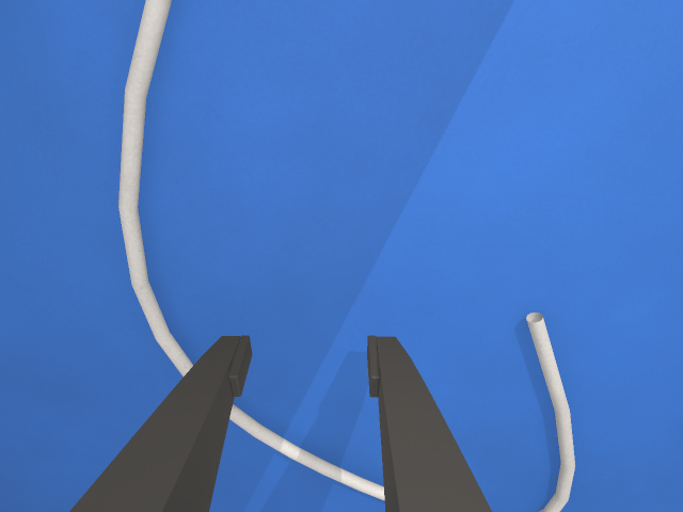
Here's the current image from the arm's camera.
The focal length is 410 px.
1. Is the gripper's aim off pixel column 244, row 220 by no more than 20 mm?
No.
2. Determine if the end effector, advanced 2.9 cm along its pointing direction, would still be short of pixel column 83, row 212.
No.
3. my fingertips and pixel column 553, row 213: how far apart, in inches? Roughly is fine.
3 in, roughly.
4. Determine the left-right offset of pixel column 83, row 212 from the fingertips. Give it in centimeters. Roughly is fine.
6 cm to the left, more or less.
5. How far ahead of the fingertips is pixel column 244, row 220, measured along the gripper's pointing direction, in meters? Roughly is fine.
Estimated 0.01 m.
